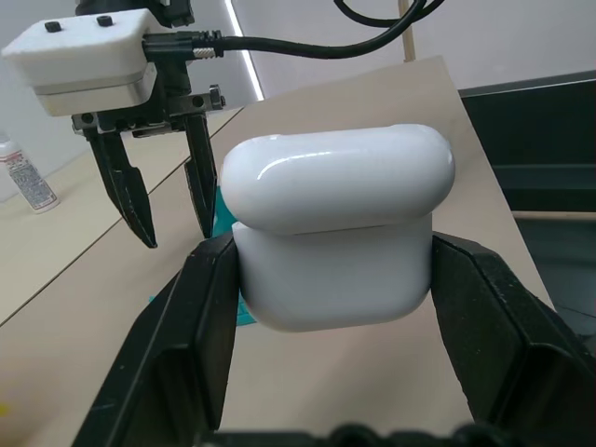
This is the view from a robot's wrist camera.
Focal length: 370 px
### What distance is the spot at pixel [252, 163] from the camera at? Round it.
7 cm

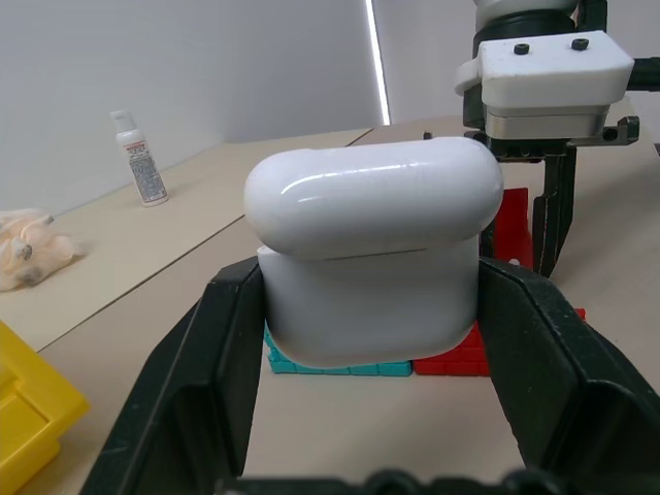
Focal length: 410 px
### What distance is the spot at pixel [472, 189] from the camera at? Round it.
7 cm

